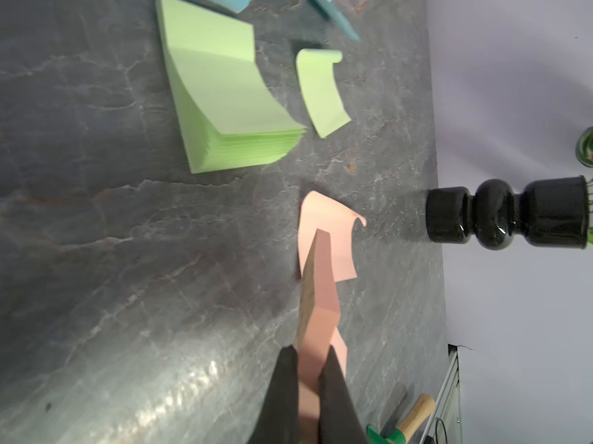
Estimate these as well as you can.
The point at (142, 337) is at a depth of 11 centimetres.
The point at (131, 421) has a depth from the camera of 11 centimetres.
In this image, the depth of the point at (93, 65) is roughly 10 centimetres.
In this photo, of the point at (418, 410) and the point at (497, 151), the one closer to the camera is the point at (418, 410).
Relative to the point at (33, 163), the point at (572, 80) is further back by 28 centimetres.
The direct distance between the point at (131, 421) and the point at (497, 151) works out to 57 centimetres.
